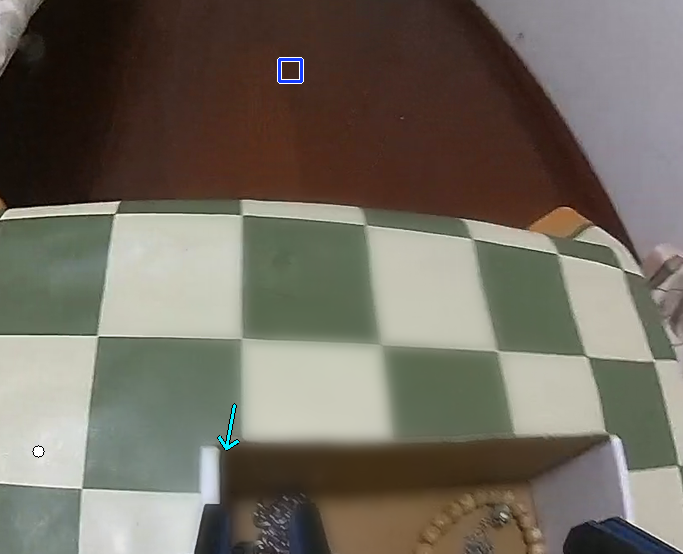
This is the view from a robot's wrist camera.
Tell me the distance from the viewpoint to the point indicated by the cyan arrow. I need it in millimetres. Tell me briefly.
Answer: Approximately 161 mm.
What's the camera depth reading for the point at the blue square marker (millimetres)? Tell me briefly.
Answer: It's about 1228 mm away.
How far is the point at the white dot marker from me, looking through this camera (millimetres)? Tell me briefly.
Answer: It's 200 mm away.
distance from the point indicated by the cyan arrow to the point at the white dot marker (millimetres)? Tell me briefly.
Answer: It's about 113 mm.
